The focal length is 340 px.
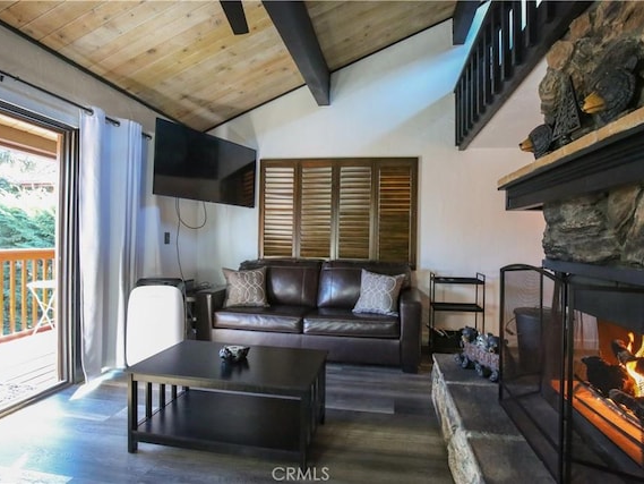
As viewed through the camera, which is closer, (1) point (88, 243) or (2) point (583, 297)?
(2) point (583, 297)

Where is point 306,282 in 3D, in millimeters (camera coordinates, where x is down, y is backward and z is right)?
(410, -3475, -155)

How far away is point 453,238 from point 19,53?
368 cm

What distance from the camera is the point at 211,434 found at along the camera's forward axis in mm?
1702

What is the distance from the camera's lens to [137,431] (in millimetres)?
1743

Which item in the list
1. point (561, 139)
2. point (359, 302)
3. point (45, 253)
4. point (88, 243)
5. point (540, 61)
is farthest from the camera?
point (45, 253)

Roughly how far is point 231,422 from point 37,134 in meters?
2.63

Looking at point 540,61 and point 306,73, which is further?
point 306,73

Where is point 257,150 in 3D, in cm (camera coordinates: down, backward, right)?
(-104, -393, -73)

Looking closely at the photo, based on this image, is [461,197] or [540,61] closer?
[540,61]

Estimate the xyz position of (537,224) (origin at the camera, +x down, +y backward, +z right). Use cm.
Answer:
(-18, -344, 221)

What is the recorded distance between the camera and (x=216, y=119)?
12.8 feet

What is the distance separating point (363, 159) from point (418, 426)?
2597 mm

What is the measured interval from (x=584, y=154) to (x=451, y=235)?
8.35ft

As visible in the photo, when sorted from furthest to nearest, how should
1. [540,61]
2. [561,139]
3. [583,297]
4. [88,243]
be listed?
[88,243], [540,61], [561,139], [583,297]

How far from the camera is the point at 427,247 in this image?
141 inches

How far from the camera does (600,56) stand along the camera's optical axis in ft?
4.05

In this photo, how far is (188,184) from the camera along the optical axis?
3060 millimetres

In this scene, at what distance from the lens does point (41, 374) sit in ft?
9.28

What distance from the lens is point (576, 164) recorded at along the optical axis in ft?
3.75

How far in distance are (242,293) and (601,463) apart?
2730 mm

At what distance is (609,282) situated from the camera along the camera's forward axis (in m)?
1.14

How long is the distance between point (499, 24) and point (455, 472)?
8.56ft
